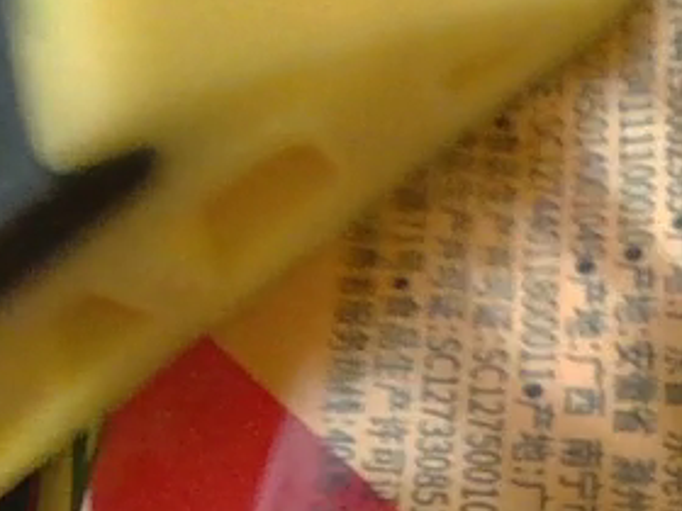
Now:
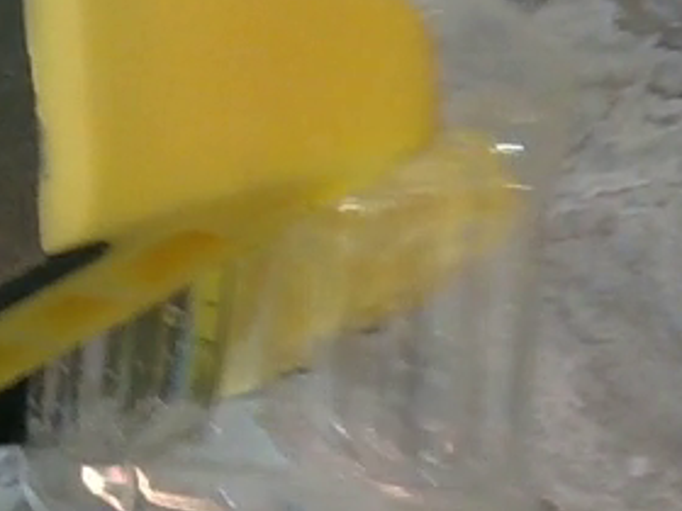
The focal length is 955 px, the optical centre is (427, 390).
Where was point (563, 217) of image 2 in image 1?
hidden
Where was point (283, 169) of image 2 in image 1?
moved
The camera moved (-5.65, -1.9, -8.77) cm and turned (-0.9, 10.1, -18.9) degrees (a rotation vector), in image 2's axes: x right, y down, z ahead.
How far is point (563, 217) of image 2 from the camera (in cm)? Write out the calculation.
Match in image 1: hidden, so can't triangulate
Depth ~ 55.1 cm
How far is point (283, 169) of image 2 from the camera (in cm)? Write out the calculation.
Match in image 1: it moved, so can't triangulate
Depth ~ 8.4 cm
